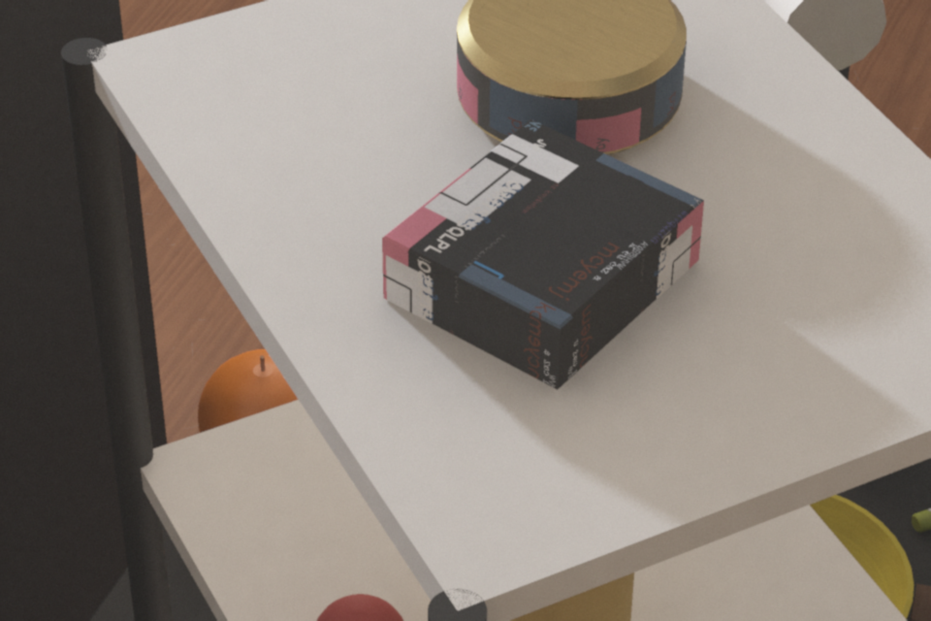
Weighing the can at pixel <572, 68> against pixel <242, 336> for camera distance, the nearer is the can at pixel <572, 68>.
Weighing pixel <553, 608> against pixel <606, 376> for camera distance, the nearer is pixel <606, 376>.
Weighing the box at pixel <542, 251> against pixel <716, 619> for camera distance, the nearer is the box at pixel <542, 251>.
Weighing pixel <903, 196> against pixel <837, 34> for camera distance, the nearer is pixel <903, 196>.
